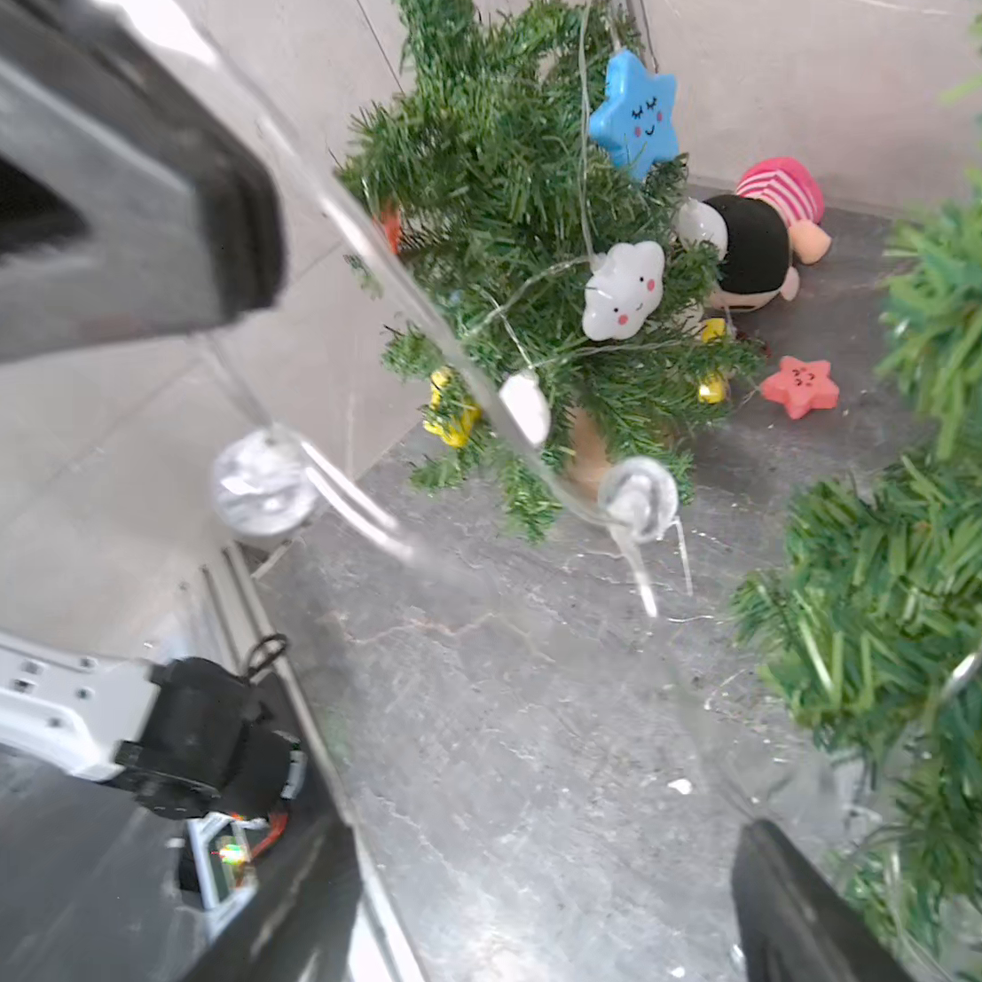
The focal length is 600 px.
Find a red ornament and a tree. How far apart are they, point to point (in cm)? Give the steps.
Red ornament: pixel (799, 386), depth: about 49.4 cm
Tree: pixel (468, 161), depth: about 31.9 cm
Offset in the image plane: about 26.2 cm
Depth offset = 49.4 - 31.9 = 17.5 cm
Straight-line distance = sqrt(offset in the image plane^2 + depth offset^2) = sqrt(26.2^2 + 17.5^2) = 31.5 cm
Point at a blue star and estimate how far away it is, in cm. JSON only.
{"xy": [633, 131], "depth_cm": 32.1}
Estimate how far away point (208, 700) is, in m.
0.41
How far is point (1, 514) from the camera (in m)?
0.57
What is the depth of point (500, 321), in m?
0.34
